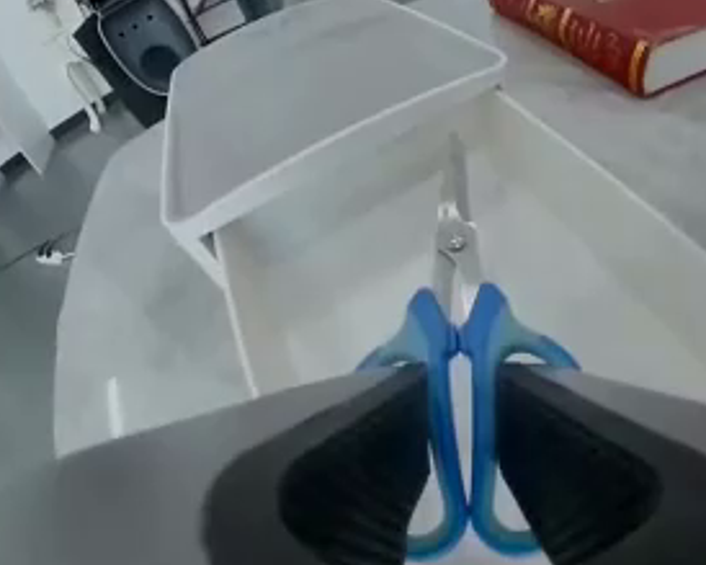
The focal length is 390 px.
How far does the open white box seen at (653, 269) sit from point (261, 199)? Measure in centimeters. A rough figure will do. Just about 18 centimeters.
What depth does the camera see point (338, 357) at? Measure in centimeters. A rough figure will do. It's roughly 20 centimeters from the lens.
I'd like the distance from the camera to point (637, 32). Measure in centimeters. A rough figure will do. Around 21 centimeters.
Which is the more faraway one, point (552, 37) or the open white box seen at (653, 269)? Point (552, 37) is the more distant one.
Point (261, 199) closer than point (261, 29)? Yes
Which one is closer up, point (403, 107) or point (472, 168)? Closer: point (403, 107)
